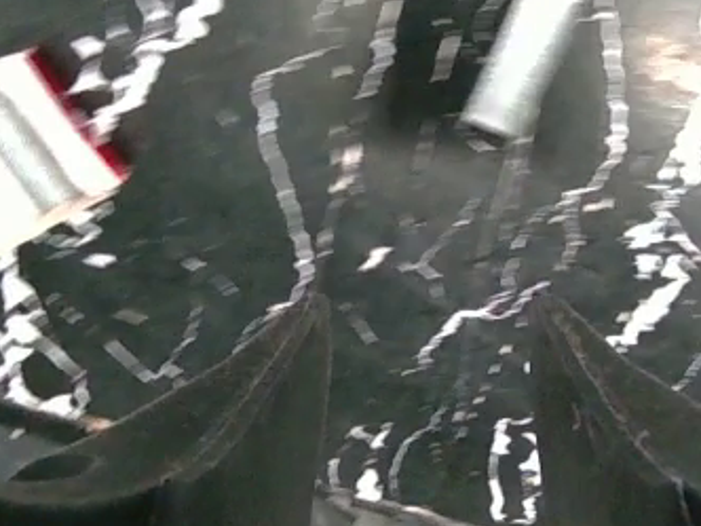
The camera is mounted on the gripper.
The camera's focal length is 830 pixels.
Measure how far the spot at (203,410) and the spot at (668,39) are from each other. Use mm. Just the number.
134

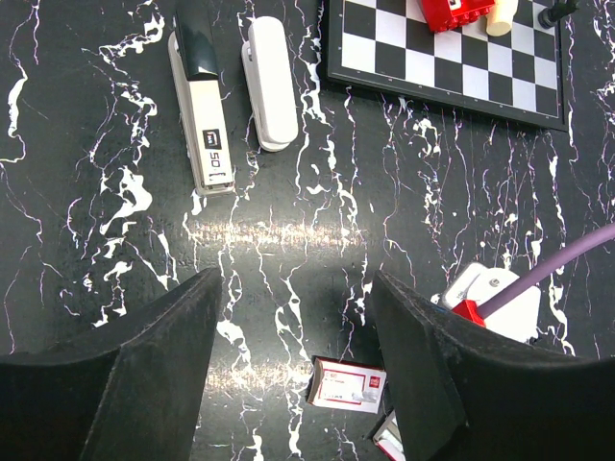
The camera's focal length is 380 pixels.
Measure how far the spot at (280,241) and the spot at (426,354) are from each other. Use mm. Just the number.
267

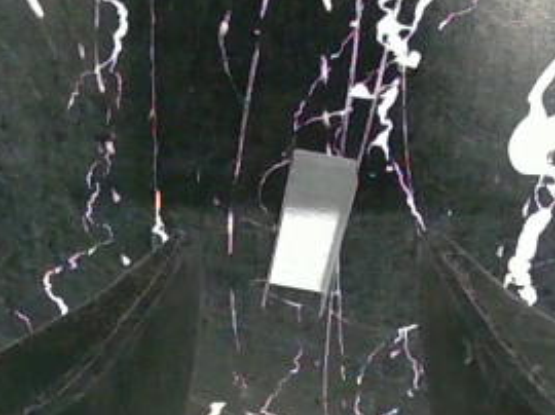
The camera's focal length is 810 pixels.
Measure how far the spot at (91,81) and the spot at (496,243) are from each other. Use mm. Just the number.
86

